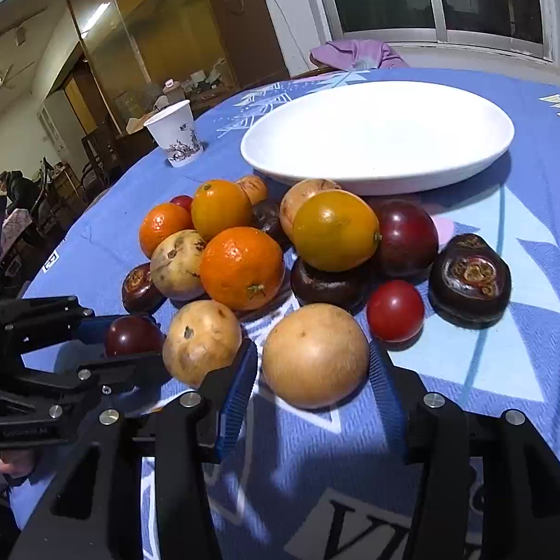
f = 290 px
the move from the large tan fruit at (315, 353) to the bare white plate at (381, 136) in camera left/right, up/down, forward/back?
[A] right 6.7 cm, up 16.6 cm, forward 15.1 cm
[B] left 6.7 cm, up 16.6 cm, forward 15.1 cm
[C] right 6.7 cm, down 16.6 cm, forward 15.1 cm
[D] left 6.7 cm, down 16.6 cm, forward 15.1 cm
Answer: [A]
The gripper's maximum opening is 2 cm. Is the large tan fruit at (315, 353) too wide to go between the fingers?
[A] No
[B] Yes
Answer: [B]
